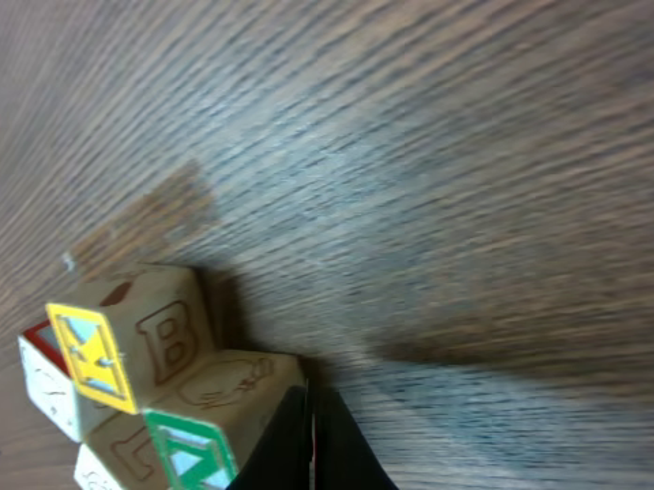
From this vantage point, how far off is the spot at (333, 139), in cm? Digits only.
9.0
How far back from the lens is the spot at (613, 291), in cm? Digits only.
7.3
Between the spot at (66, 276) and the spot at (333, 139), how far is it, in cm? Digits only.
13.6
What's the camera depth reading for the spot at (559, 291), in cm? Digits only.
7.8
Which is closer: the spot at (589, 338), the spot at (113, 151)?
spot at (589, 338)
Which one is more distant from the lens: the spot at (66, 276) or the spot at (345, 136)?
spot at (66, 276)
